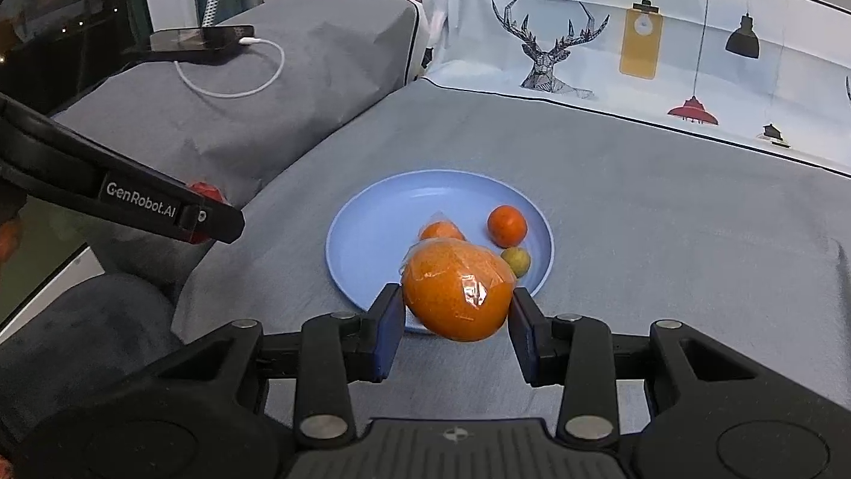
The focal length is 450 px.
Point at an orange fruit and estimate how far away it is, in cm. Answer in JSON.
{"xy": [457, 286], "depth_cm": 13.0}
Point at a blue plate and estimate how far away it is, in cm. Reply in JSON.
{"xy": [373, 231], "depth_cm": 41.7}
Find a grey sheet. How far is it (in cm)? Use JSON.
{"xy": [771, 253], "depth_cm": 38.6}
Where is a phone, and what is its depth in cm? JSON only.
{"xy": [209, 43], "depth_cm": 39.6}
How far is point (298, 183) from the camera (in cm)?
45.5
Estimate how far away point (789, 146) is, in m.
0.52
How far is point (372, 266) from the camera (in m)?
0.39
